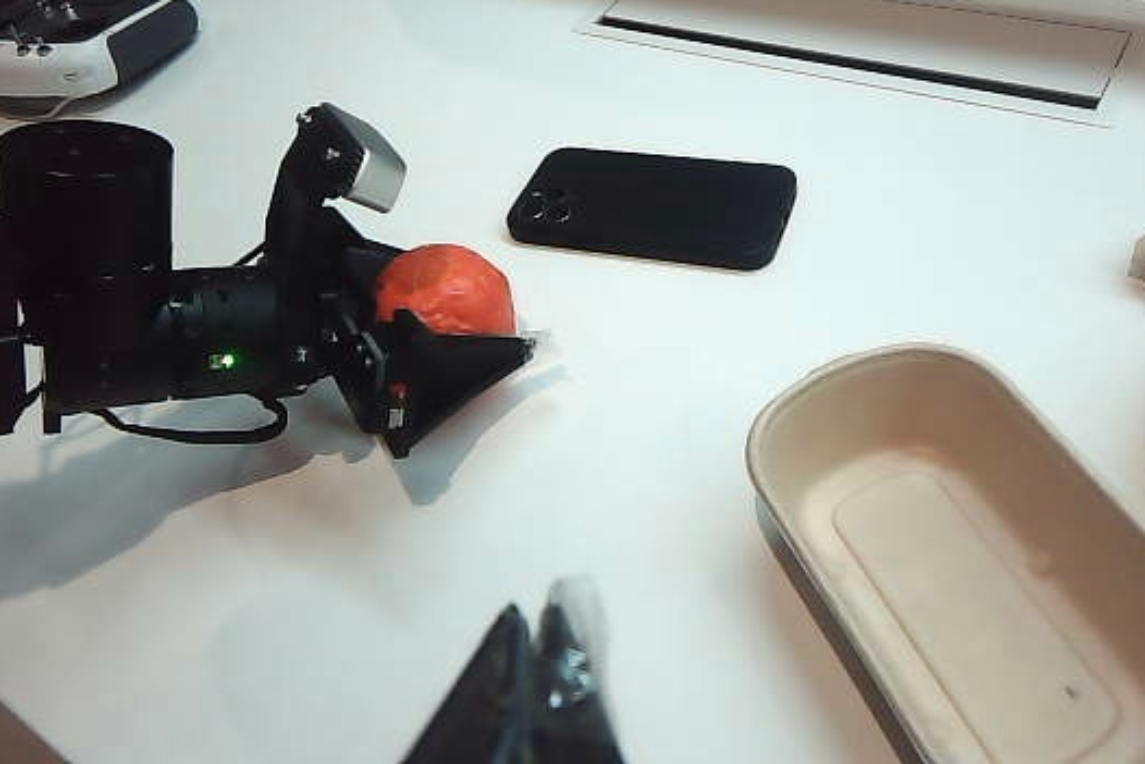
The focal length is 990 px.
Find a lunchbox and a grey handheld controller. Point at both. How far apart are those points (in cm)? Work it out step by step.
Lunchbox: pixel (880, 366), depth: about 42.4 cm
Grey handheld controller: pixel (64, 35), depth: about 78.6 cm
Offset in the image plane: about 59.5 cm
Depth offset = 78.6 - 42.4 = 36.2 cm
Distance = sqrt(offset in the image plane^2 + depth offset^2) = sqrt(59.5^2 + 36.2^2) = 69.6 cm
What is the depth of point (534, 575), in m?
0.425
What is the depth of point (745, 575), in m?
0.410
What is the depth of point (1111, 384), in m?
0.451
